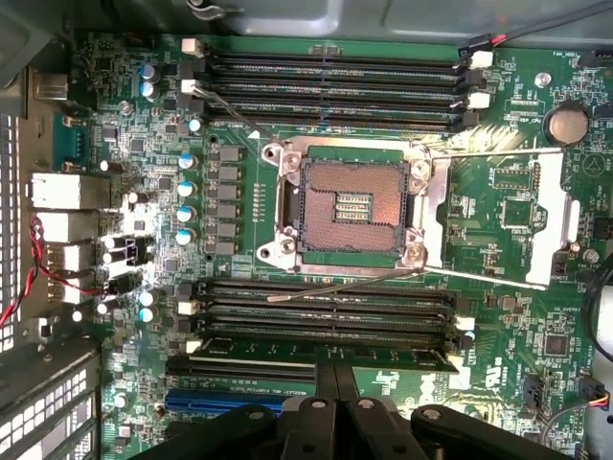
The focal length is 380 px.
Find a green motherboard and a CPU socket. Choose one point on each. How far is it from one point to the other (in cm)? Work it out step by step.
Green motherboard: pixel (527, 333), depth: about 21.3 cm
CPU socket: pixel (365, 206), depth: about 21.0 cm
Difference across the image: about 11.8 cm
Depth difference = 21.3 - 21.0 = 0.3 cm
Total distance = sqrt(difference across the image^2 + depth difference^2) = sqrt(11.8^2 + 0.3^2) = 11.8 cm
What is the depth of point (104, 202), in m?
0.211
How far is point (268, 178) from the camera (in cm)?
21.1
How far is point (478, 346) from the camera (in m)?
0.215
